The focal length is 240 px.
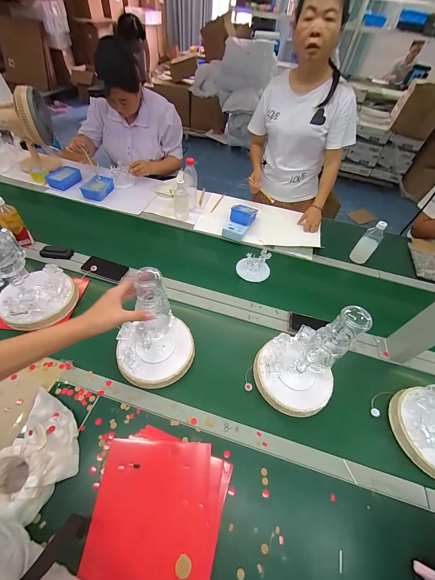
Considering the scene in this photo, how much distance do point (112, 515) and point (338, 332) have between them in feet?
1.864

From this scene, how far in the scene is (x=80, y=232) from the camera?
42.20 inches

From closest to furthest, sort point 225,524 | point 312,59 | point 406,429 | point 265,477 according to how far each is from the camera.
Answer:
point 225,524, point 265,477, point 406,429, point 312,59

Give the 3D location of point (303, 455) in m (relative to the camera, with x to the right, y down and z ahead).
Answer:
(0.204, 0.393, 0.567)

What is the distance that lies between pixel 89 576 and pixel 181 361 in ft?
1.304

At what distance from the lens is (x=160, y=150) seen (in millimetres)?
1319

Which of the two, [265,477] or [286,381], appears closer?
[265,477]

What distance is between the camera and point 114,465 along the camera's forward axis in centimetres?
52.3

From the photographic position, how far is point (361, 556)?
472mm

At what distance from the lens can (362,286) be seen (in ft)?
3.161

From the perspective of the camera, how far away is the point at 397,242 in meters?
1.118

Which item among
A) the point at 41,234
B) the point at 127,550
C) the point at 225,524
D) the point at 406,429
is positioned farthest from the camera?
the point at 41,234

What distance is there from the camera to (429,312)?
24.54 inches

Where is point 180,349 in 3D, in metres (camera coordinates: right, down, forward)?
(-0.102, 0.164, 0.657)

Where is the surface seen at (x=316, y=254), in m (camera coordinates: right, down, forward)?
(0.418, -0.152, 1.009)

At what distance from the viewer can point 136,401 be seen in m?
0.608

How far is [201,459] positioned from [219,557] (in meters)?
0.158

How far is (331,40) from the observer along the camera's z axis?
0.801 m

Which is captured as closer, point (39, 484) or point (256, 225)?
point (39, 484)

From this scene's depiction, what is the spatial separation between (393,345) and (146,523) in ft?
2.571

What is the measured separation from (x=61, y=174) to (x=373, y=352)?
5.261 ft

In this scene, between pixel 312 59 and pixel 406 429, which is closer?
pixel 406 429

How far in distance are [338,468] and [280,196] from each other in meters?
1.075
